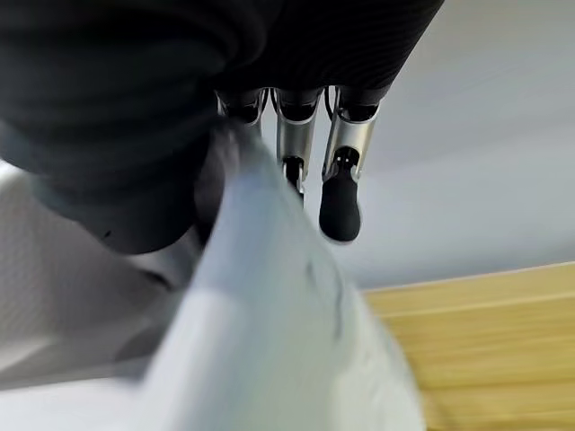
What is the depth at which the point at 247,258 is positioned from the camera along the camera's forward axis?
0.191 ft

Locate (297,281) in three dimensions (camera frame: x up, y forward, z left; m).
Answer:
(-0.012, 0.066, -0.006)

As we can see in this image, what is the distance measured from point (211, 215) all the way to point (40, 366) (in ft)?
0.19

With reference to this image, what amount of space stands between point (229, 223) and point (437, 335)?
20.5cm

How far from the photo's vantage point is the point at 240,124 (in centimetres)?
6.6

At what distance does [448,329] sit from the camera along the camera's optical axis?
0.659 ft

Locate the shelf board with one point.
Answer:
[504,351]

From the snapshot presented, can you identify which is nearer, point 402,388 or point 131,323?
point 131,323

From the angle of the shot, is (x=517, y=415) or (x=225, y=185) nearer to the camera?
(x=225, y=185)

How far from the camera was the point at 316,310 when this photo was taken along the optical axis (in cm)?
7.2

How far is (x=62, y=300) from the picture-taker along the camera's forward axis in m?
0.08

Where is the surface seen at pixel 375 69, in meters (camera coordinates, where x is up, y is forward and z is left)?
(0.038, 0.067, -0.024)

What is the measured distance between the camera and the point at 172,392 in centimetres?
5.1

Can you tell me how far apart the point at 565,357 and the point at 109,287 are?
25.3 centimetres

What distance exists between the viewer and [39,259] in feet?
0.26

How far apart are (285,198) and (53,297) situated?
0.227 ft

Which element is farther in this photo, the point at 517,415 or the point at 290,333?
the point at 517,415

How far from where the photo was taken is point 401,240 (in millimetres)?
444
